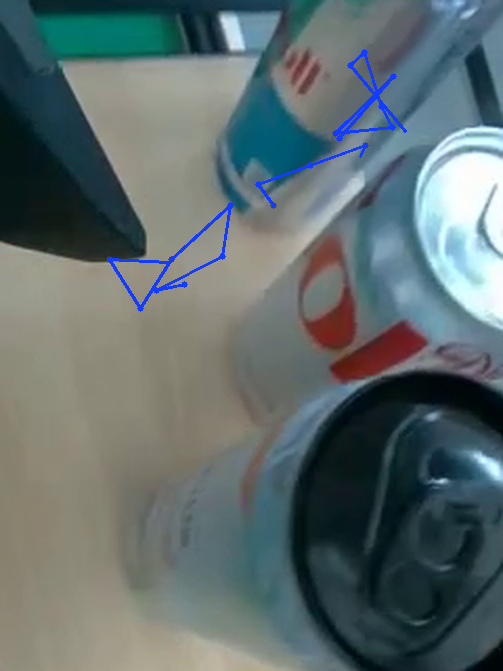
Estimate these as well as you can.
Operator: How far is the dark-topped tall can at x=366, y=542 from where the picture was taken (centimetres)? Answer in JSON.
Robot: {"result_cm": 10.9}
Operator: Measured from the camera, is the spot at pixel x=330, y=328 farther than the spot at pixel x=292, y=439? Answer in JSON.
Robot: {"result": true}
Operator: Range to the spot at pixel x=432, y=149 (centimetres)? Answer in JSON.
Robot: {"result_cm": 17.4}
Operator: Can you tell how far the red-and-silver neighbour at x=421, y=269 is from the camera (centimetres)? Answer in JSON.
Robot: {"result_cm": 16.4}
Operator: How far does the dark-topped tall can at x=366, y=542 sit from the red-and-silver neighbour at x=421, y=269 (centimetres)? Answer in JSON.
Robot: {"result_cm": 7.7}
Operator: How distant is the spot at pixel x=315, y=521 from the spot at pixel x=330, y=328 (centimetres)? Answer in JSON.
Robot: {"result_cm": 9.0}
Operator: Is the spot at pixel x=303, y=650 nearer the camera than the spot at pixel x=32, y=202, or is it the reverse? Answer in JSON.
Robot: {"result": "spot at pixel x=32, y=202"}
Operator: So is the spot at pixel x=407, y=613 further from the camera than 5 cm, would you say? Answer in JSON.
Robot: {"result": true}
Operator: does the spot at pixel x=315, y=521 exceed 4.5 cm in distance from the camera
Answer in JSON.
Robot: {"result": true}
